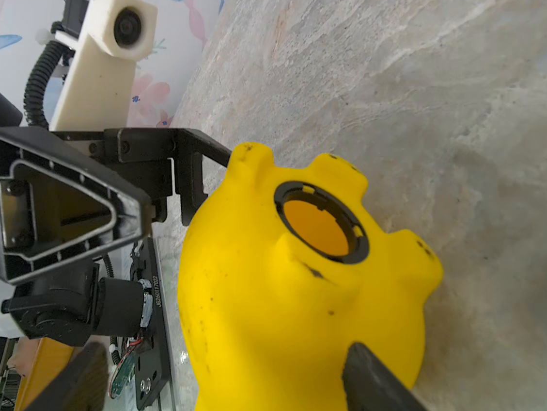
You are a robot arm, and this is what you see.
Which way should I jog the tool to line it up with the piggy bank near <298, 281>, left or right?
right

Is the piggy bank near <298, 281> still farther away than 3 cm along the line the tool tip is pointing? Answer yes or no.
no

